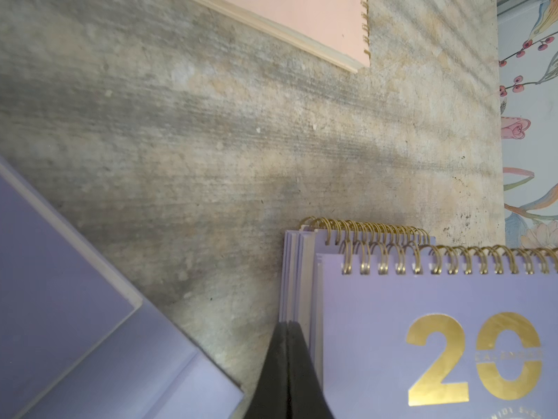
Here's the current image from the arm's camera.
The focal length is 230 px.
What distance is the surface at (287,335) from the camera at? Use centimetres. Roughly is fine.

9 cm.

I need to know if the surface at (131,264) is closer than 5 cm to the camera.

No.

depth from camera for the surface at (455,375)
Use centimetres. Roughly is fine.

10 cm.

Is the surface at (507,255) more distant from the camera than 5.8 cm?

Yes.

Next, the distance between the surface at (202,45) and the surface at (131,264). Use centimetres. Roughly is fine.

10 cm.

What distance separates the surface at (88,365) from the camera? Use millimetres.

91 mm.

